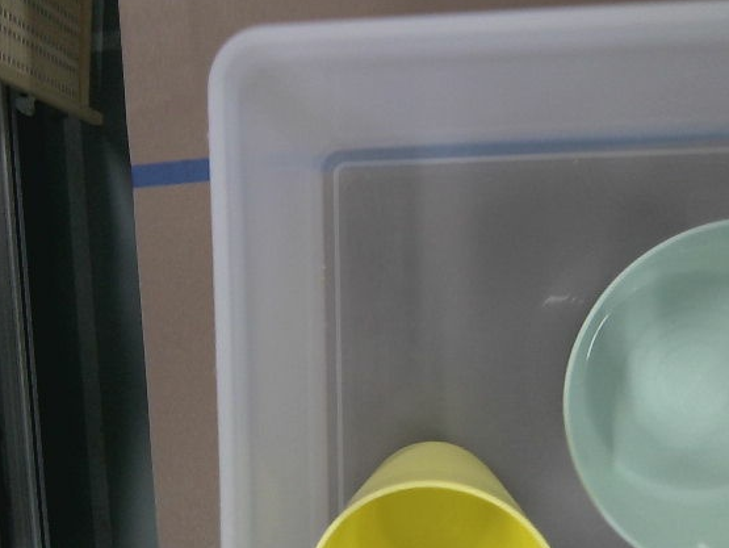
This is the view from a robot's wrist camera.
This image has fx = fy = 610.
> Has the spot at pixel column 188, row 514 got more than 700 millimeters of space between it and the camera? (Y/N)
N
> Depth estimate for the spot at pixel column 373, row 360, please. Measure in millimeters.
Approximately 294 millimeters.
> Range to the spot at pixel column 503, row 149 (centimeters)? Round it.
28 centimeters, roughly.
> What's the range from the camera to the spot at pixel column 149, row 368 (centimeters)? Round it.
31 centimeters or so.
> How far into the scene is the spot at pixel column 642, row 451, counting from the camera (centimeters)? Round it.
Approximately 28 centimeters.
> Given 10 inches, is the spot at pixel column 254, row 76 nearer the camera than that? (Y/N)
Y
